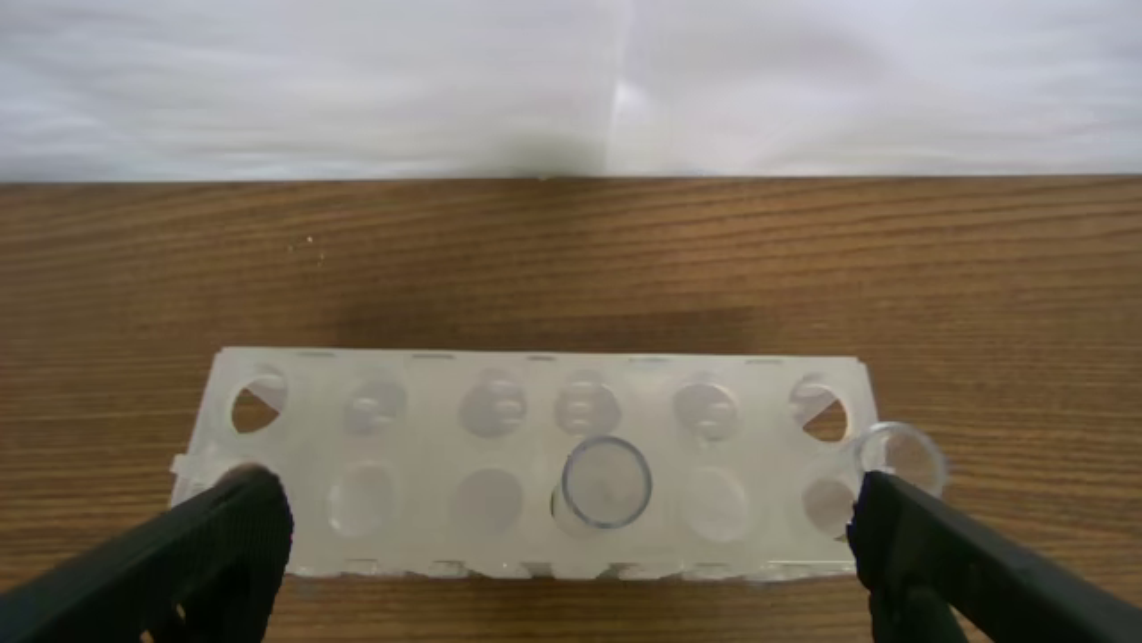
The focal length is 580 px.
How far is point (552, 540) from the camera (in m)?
0.14
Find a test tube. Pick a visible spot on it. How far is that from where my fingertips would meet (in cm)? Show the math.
Where the fingertips would meet: at (574, 500), depth ≈ 9.8 cm
Test tube: at (600, 501), depth ≈ 14.6 cm
Ahead = object depth - fingertip depth = 14.6 - 9.8 = 4.8 cm
Right of the fingertips ≈ 0.7 cm
Down from the fingertips ≈ 1.5 cm
Total distance = √(ahead² + right² + down²) = √(4.8² + 0.7² + 1.5²) = 5.1 cm
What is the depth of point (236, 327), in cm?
26.6
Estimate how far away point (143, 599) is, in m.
0.07
